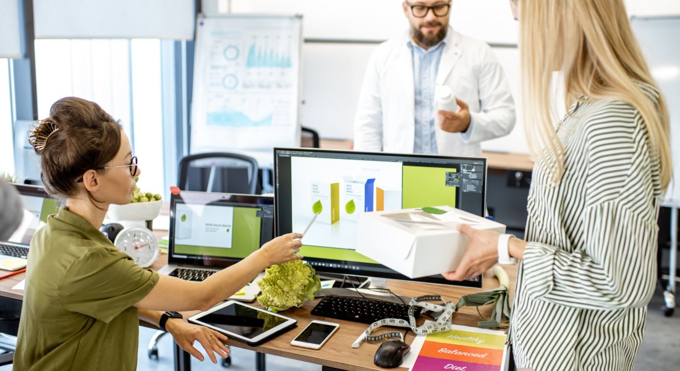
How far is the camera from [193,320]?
157 centimetres

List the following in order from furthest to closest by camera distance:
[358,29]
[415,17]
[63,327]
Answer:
[358,29] > [415,17] > [63,327]

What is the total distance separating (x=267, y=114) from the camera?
4207 mm

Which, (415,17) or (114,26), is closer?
(415,17)

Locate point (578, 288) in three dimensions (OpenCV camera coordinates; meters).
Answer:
(0.41, 0.18, 1.04)

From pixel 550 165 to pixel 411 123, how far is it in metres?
2.00

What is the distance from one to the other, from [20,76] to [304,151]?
222cm

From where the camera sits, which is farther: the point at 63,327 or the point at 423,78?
the point at 423,78

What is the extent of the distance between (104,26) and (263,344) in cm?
303

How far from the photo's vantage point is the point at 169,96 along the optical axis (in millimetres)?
4926

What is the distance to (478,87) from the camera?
10.2ft

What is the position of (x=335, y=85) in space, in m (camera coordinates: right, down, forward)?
(-0.04, -0.82, 4.97)

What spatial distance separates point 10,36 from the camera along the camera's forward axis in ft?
10.0

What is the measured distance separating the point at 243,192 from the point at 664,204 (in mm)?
2548

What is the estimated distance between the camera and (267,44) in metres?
4.21

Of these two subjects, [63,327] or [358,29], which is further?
[358,29]

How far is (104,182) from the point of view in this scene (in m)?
1.33

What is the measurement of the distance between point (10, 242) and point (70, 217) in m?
1.11

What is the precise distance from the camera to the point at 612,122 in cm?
101

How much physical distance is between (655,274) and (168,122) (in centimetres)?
442

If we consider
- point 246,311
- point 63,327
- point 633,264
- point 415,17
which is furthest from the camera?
point 415,17

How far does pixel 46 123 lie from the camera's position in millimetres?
1280

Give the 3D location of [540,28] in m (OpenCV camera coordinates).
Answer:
(0.35, -0.27, 1.05)
